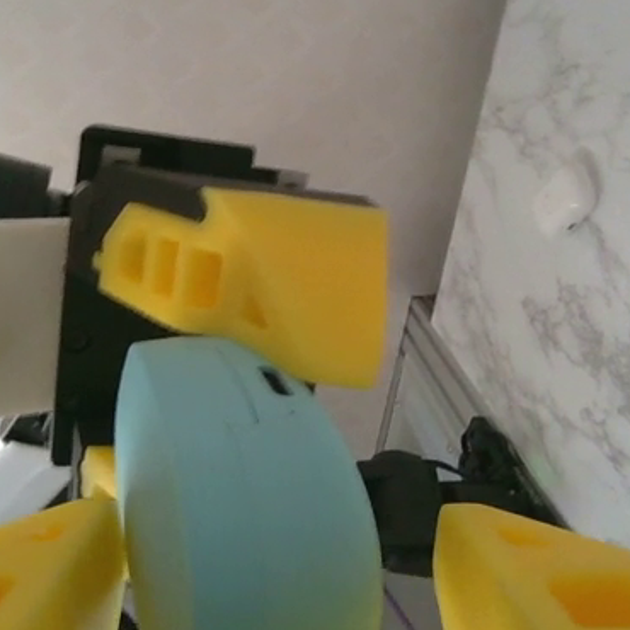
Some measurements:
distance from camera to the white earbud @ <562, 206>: 49.0 centimetres
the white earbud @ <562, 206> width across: 5.8 centimetres
